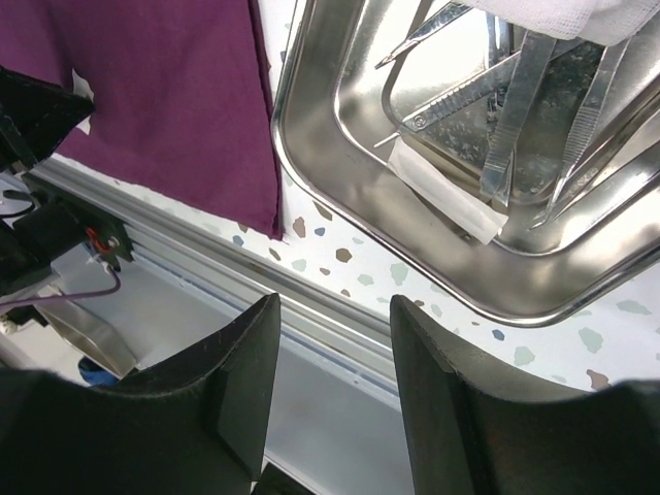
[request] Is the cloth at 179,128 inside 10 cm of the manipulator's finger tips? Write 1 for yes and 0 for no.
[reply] 0
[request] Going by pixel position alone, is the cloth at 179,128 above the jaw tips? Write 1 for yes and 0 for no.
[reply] 1
